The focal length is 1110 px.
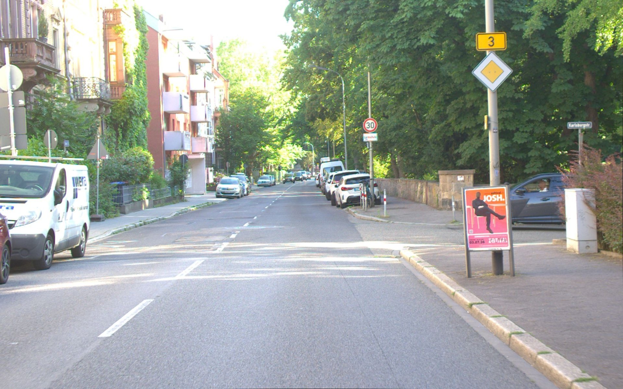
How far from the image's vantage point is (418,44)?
38597 mm

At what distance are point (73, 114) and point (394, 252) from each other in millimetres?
18996

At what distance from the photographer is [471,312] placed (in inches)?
502

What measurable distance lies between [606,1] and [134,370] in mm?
24122

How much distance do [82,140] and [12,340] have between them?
2961cm

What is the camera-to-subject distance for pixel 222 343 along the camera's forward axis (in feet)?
33.2

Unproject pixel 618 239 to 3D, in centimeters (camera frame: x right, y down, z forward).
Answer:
(475, 75, 1710)

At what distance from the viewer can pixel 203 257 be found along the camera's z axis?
2119 centimetres

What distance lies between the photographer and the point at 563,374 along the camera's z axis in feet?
27.3

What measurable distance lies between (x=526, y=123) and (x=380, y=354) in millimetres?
32315

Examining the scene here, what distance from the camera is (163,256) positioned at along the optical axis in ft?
71.0

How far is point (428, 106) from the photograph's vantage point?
52.1m

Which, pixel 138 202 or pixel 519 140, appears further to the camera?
pixel 138 202

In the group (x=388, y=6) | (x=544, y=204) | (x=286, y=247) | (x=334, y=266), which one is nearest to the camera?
(x=334, y=266)

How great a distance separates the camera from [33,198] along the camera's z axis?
1971 cm

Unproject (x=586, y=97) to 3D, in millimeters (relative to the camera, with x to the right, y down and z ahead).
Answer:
(10241, -3435, 41067)

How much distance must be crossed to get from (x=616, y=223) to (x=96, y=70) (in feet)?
129

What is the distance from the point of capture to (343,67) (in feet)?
247

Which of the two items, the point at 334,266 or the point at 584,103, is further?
the point at 584,103

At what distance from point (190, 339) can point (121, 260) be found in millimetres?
11181

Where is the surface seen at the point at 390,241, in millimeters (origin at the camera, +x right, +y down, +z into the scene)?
(1927, 1215, 26429)

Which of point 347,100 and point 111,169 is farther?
point 347,100

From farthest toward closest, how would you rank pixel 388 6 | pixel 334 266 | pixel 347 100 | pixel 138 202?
pixel 347 100 > pixel 138 202 > pixel 388 6 > pixel 334 266
